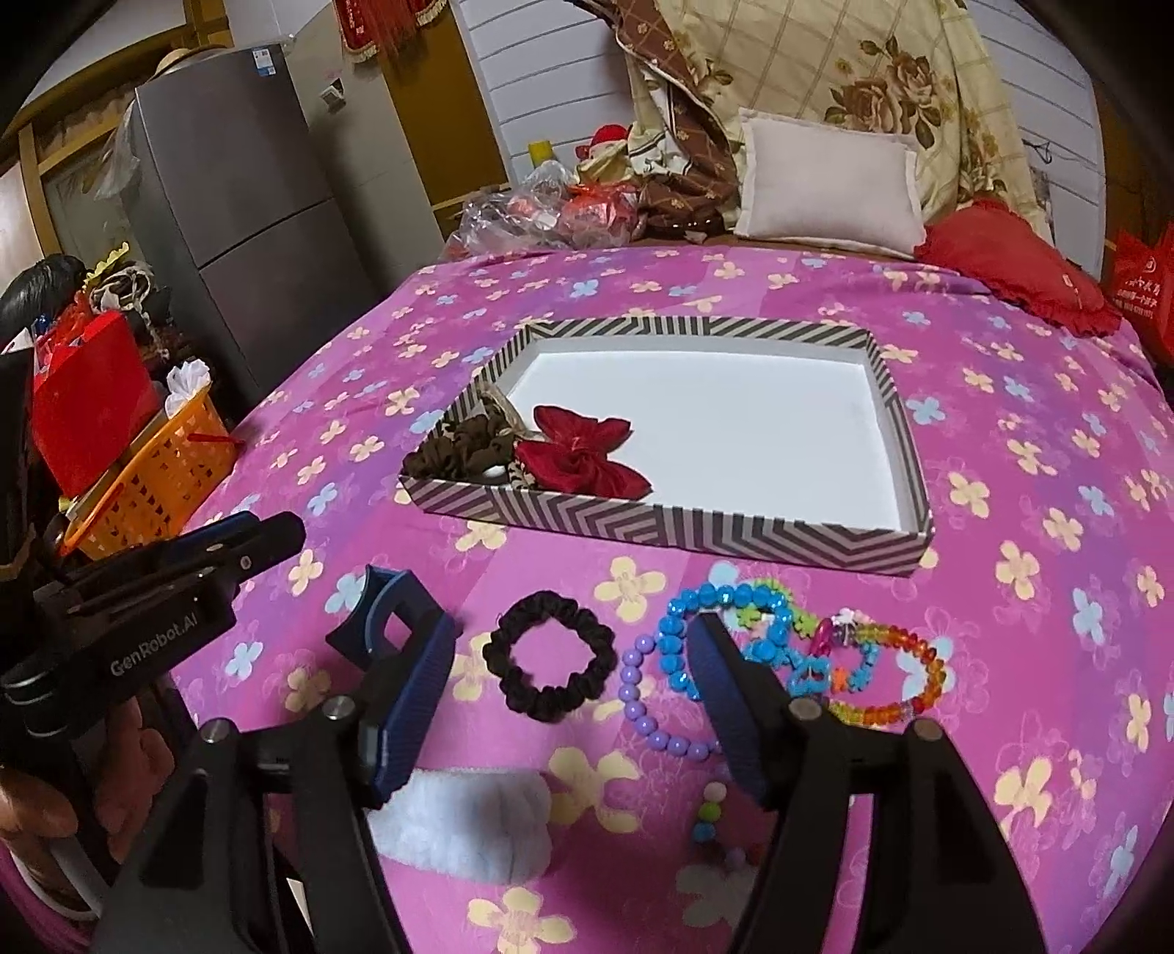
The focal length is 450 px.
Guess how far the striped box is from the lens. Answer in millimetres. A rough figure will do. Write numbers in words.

two hundred seventeen millimetres

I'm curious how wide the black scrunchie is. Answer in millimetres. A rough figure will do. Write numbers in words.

fifty-eight millimetres

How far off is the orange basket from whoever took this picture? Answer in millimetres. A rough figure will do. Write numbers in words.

four hundred twenty-four millimetres

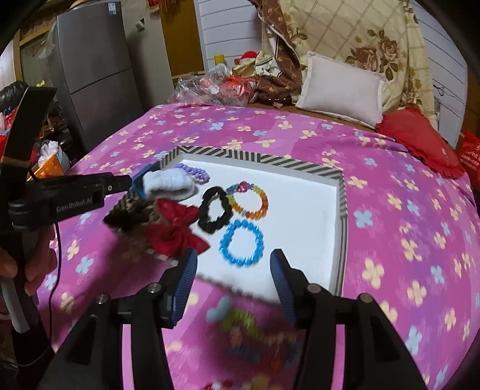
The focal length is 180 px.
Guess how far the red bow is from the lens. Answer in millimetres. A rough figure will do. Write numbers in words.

two hundred twelve millimetres

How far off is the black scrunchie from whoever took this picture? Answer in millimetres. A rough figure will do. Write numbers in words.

two hundred forty-five millimetres

